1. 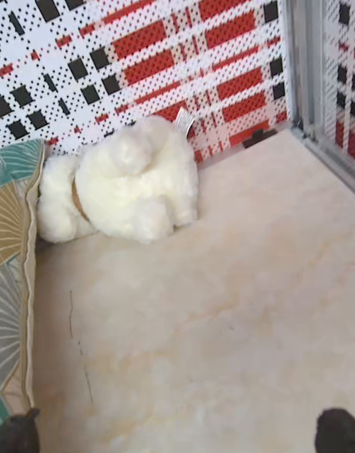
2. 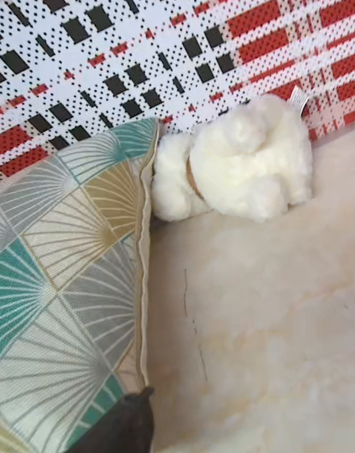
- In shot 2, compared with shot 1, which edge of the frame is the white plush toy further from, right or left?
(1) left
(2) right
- (1) left
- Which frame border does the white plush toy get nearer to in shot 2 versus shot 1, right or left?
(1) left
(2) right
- (2) right
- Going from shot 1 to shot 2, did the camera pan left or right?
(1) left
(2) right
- (1) left
